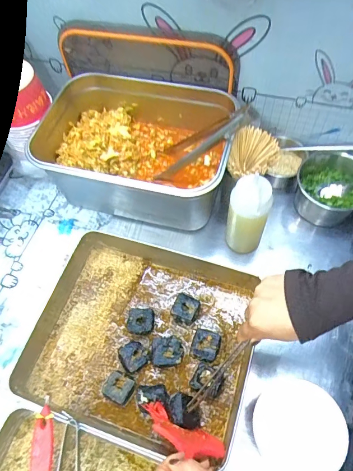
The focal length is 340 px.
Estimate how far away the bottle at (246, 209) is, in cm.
59.4
